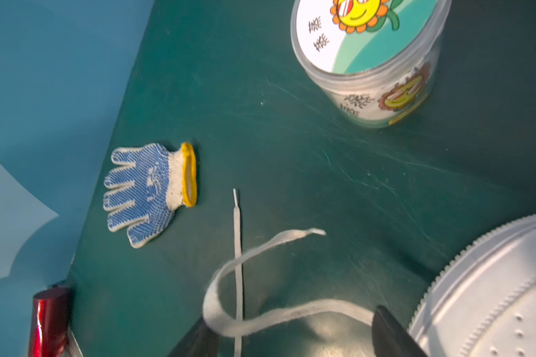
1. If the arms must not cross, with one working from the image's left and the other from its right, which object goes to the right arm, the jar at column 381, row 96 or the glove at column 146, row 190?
the jar
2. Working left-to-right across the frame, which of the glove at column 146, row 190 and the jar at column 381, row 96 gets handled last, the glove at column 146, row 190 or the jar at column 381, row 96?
the jar
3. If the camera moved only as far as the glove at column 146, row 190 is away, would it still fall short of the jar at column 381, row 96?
no
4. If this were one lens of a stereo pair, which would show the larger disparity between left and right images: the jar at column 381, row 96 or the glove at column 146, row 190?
the jar
